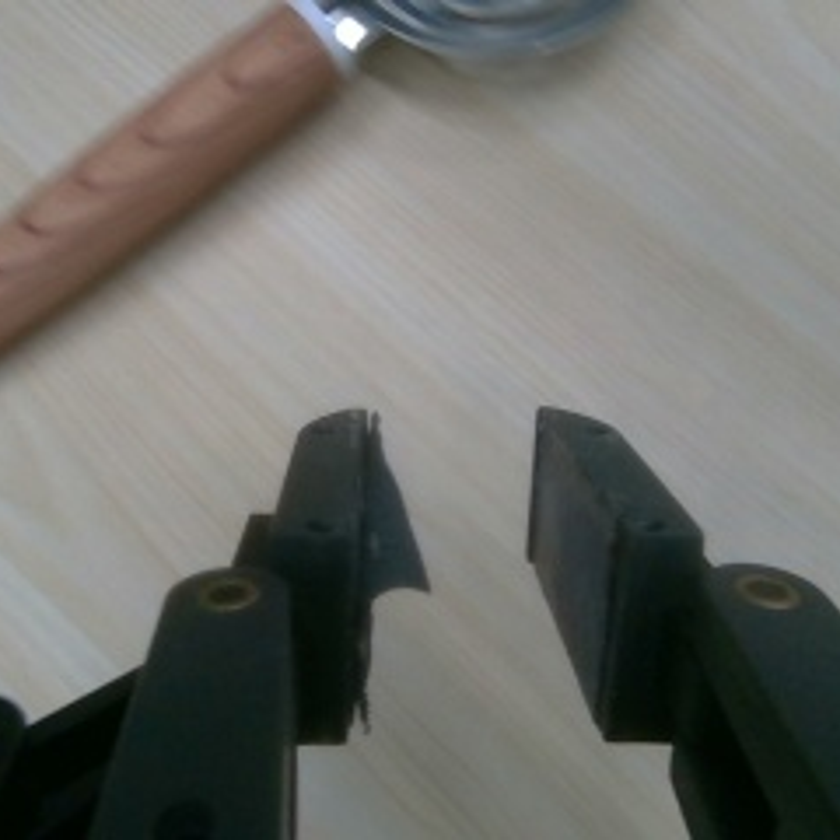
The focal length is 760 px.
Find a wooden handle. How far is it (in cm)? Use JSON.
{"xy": [96, 215], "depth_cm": 14.9}
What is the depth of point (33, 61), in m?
0.177
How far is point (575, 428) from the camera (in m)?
0.096
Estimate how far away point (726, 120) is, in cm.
15.9
